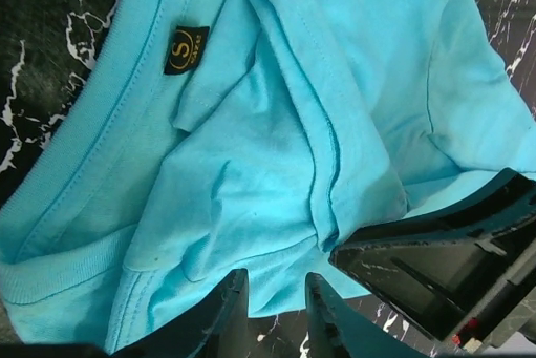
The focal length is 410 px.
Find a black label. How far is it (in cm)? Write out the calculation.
Location: (188, 44)
Opposite edges: (180, 73), (192, 28)
Size in the image = √((192 − 180)² + (73 − 28)²) = 47 px
Physical size ≈ 1.6 cm
Depth = focal length × physical size / size in the image = 410 × 1.6 / 47 = 14.0 cm
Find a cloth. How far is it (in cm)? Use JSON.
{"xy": [348, 102], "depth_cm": 19.7}
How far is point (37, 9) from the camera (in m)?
0.118
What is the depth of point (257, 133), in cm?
18.0
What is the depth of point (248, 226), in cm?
20.3
